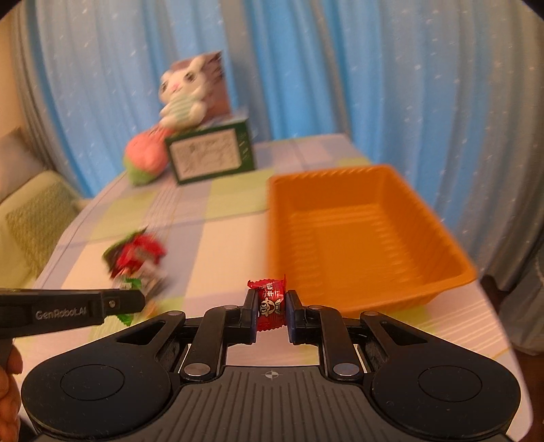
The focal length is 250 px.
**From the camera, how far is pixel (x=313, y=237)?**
38.4 cm.

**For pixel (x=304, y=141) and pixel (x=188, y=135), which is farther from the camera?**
Pixel (x=304, y=141).

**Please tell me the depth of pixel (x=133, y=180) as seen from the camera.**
64.9 cm.

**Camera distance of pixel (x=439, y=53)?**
52.7 cm.

